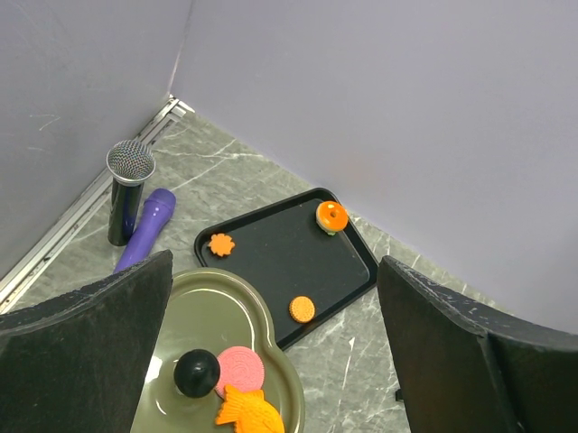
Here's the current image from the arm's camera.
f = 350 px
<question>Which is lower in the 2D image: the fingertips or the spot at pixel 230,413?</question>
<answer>the spot at pixel 230,413</answer>
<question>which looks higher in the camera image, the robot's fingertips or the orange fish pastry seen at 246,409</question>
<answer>the robot's fingertips</answer>
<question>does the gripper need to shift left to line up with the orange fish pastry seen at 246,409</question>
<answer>yes</answer>
